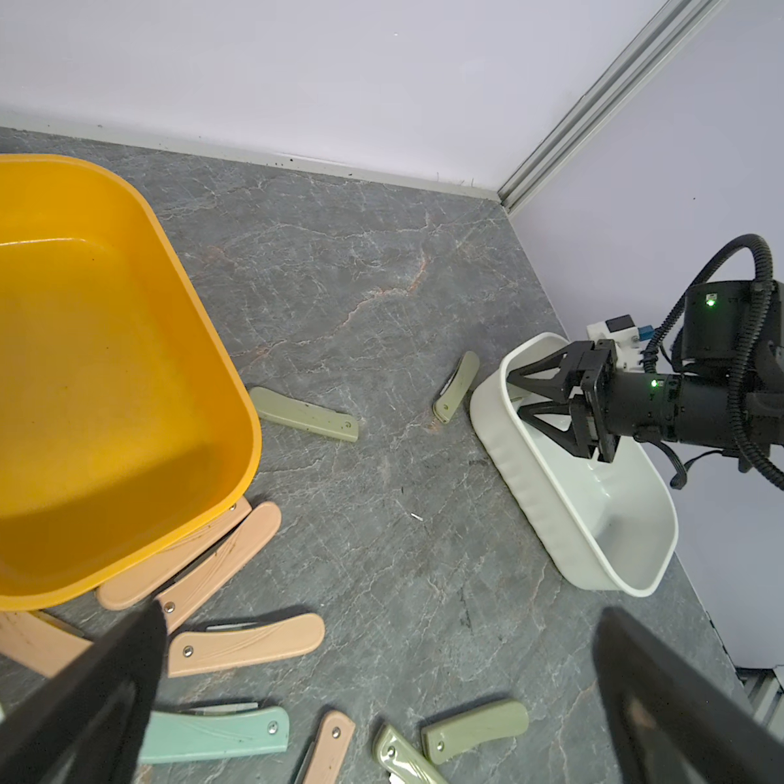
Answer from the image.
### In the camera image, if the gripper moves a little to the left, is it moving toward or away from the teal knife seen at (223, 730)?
Toward

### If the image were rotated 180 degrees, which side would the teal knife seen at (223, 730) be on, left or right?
Right

